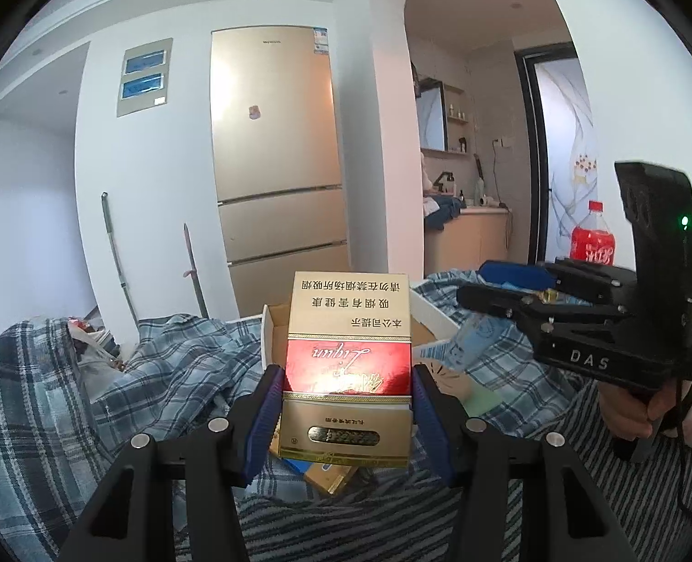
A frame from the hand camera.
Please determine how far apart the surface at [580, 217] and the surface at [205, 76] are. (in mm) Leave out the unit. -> 2513
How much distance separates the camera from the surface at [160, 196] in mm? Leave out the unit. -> 1260
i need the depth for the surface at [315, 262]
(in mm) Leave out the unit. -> 1193
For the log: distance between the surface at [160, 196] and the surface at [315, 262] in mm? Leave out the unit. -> 980
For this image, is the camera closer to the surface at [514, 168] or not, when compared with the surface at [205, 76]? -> No
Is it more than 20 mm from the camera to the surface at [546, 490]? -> Yes
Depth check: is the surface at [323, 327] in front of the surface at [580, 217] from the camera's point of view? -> Yes
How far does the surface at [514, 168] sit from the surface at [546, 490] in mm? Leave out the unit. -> 2272
